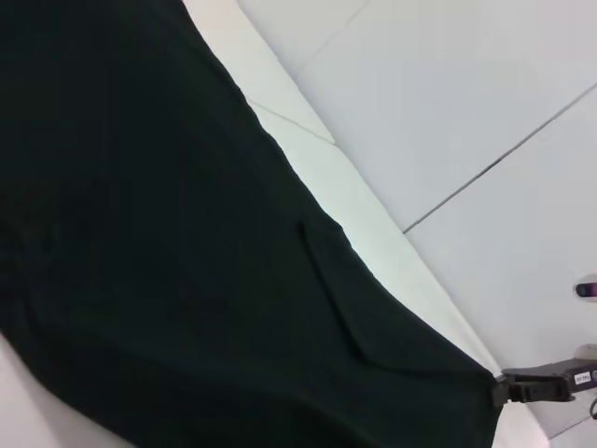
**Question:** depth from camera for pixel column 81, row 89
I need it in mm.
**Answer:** Around 412 millimeters

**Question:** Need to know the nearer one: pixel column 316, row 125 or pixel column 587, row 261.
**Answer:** Pixel column 587, row 261

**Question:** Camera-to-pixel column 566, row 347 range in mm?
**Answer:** Around 837 millimeters

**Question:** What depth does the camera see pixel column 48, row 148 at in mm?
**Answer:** Around 356 millimeters

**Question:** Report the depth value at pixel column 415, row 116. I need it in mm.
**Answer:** Around 952 millimeters

